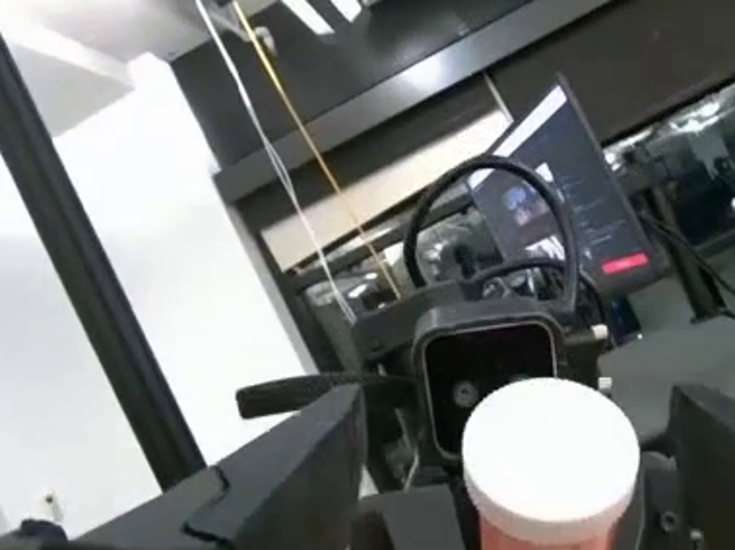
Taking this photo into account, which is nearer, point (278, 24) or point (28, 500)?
point (28, 500)

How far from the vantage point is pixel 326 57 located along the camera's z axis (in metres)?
3.555

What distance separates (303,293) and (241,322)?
15.56 inches

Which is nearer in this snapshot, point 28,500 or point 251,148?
point 28,500

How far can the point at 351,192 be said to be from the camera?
3.612 metres

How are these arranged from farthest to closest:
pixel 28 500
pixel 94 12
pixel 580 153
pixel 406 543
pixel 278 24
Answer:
1. pixel 278 24
2. pixel 94 12
3. pixel 28 500
4. pixel 580 153
5. pixel 406 543

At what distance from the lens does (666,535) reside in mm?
131

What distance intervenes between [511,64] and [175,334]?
2281 millimetres

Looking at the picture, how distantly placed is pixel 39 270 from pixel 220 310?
844 mm

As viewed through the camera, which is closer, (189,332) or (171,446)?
(171,446)

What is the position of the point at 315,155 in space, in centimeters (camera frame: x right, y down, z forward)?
(-27.2, -65.9, 360.2)

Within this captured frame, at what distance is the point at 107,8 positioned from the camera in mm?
3338

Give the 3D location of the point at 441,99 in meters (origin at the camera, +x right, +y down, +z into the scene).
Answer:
(0.408, -0.949, 3.417)

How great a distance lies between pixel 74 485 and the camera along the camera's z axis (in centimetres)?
286.7

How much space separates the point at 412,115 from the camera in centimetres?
347.0

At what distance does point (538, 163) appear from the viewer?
102.2 centimetres

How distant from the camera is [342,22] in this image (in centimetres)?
253.5

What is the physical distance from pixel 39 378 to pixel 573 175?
271.8 centimetres

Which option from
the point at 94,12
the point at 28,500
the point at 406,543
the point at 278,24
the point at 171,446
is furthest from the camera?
the point at 278,24

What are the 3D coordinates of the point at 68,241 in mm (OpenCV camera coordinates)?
(-262, -29, 608)

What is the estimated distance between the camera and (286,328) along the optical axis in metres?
3.599

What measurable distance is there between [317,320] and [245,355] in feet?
1.481

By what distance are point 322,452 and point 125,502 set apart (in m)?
3.211
